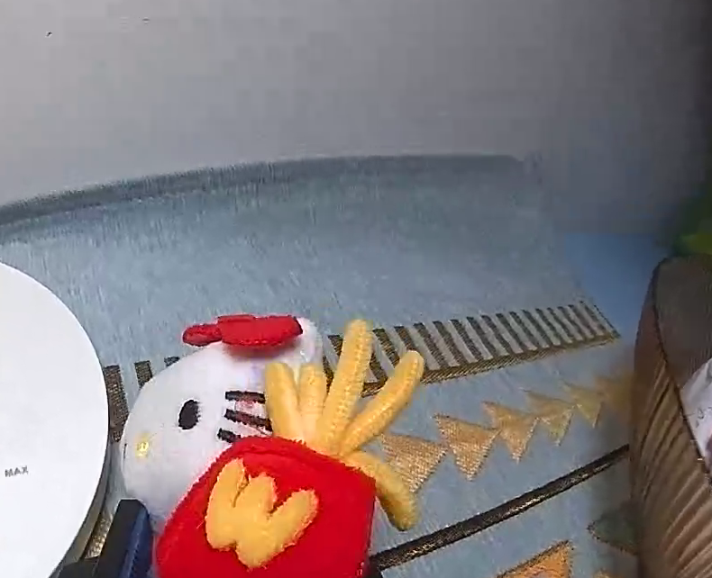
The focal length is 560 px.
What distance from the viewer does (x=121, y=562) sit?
8.0cm

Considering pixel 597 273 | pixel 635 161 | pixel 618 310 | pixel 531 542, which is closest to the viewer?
pixel 531 542

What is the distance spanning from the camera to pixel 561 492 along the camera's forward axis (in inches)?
7.67

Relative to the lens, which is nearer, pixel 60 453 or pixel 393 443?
pixel 60 453

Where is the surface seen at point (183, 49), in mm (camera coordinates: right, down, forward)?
(-62, -97, 197)

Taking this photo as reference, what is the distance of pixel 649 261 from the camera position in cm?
43.9

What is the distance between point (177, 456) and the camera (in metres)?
0.096

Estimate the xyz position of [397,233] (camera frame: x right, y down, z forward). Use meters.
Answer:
(0.022, -0.028, 0.282)

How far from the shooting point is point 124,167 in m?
0.215

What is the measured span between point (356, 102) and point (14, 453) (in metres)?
0.207

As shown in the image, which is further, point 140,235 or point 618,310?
point 618,310

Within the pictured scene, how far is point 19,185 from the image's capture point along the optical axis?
19.2cm

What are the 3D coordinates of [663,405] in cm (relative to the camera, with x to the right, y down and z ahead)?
(8.8, 2.8, 13.6)

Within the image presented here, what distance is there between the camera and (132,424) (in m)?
0.106

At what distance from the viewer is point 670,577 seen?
4.31 inches

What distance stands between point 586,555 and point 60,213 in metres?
0.246

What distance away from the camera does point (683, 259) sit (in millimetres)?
229

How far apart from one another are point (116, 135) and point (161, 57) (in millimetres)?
37

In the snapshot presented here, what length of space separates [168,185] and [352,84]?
0.096 metres

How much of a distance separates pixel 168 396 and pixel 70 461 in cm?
4.4

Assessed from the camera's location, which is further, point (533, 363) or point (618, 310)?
point (618, 310)

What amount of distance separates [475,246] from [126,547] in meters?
0.256

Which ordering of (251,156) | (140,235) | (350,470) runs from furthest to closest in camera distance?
1. (251,156)
2. (140,235)
3. (350,470)
